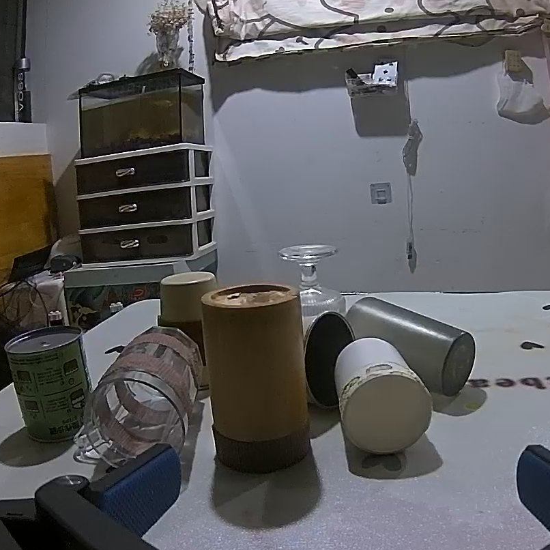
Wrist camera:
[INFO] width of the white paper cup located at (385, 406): 2.4 inches
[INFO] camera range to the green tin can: 14.5 inches
